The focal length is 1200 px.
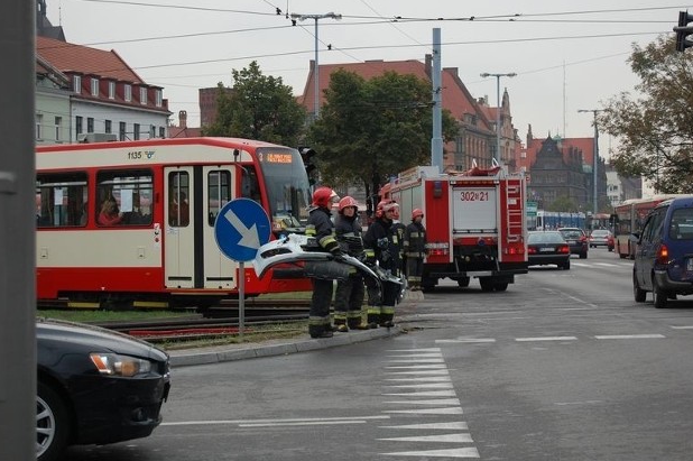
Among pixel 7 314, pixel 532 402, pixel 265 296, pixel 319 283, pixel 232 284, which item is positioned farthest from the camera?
pixel 265 296

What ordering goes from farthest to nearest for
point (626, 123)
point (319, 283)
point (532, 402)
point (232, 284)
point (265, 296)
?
1. point (626, 123)
2. point (265, 296)
3. point (232, 284)
4. point (319, 283)
5. point (532, 402)

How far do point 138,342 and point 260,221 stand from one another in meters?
7.87

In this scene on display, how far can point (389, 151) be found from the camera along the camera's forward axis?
221 ft

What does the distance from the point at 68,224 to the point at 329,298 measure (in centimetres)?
996

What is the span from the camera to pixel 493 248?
1151 inches

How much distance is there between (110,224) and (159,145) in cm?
197

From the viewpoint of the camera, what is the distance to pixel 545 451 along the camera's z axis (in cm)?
757

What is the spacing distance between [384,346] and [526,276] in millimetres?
24521

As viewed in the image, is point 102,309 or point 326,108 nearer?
point 102,309

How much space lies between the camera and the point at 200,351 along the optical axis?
1431 cm

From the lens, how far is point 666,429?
27.6ft

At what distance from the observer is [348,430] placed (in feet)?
28.3

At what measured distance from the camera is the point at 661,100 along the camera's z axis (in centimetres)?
5937

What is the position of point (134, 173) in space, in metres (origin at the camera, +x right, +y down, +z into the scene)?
(-4.05, -1.09, 22.94)

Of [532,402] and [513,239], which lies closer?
[532,402]

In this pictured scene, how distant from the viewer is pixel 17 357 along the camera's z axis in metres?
2.33

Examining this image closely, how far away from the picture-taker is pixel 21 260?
2.35 metres

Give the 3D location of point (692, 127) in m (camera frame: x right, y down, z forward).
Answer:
(17.01, -5.07, 59.18)

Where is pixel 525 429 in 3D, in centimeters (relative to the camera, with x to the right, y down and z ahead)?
(126, 140, 848)

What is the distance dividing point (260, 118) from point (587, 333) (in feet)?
137

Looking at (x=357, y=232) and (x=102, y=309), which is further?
(x=102, y=309)

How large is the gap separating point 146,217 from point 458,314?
619cm
